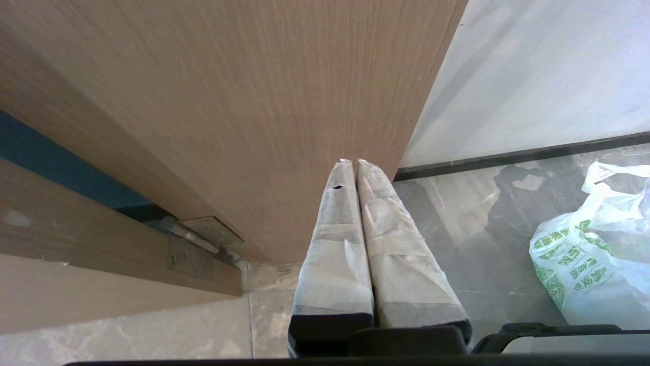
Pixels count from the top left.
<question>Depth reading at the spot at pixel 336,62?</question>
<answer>16.1 centimeters.</answer>
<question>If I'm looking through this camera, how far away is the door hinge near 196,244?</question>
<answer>46.7 centimeters.</answer>
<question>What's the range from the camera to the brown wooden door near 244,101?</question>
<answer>18.2 centimeters.</answer>
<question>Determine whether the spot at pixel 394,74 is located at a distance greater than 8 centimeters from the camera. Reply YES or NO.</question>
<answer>YES.</answer>
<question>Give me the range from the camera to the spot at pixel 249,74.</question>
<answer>16.2 centimeters.</answer>
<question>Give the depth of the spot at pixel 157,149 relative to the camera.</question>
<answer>22.2 centimeters.</answer>
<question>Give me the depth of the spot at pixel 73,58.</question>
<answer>14.0 centimeters.</answer>
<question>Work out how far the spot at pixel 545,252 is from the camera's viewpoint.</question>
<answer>61.8 centimeters.</answer>
